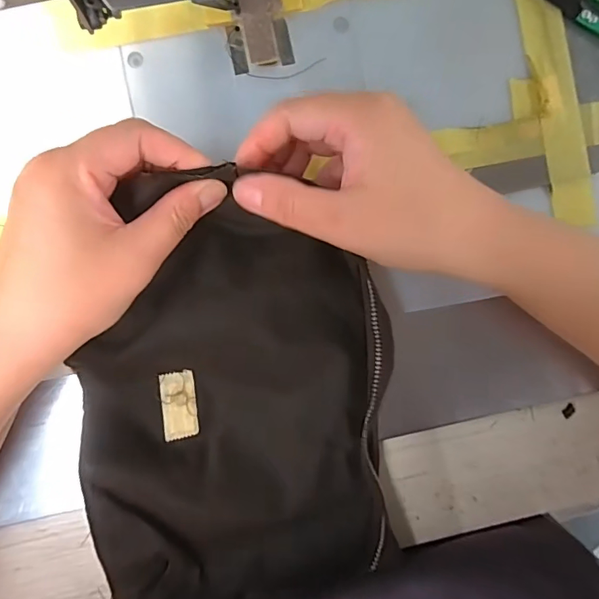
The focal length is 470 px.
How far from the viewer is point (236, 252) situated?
23.2 centimetres

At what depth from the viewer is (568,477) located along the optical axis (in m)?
0.311

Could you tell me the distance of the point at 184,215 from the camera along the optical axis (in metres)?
0.208

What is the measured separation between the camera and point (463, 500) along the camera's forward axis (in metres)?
0.304

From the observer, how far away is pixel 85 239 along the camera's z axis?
180mm

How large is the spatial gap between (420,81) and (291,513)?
9.85 inches

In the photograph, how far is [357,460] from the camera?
27.0cm

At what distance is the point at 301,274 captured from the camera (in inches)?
9.33

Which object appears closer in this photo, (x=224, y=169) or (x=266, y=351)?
(x=224, y=169)

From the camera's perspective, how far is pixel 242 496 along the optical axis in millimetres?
269

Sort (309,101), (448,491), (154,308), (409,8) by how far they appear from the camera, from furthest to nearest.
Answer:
(448,491), (409,8), (154,308), (309,101)

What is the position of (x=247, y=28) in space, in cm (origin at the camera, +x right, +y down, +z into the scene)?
(-2.9, -14.8, 24.2)

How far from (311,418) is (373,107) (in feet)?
0.532

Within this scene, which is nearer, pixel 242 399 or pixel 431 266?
pixel 431 266

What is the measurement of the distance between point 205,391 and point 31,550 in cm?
13.3

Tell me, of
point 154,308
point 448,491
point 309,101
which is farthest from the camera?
point 448,491

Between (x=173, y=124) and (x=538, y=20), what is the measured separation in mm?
218

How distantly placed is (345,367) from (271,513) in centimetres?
9.2

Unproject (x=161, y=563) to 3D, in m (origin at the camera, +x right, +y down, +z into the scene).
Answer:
(-0.077, 0.144, 0.277)

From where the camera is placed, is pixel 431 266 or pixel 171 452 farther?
pixel 171 452

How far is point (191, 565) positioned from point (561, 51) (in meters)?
0.361

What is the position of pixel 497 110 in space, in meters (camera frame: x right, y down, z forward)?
(0.113, -0.110, 0.268)

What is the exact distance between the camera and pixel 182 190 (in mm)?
207
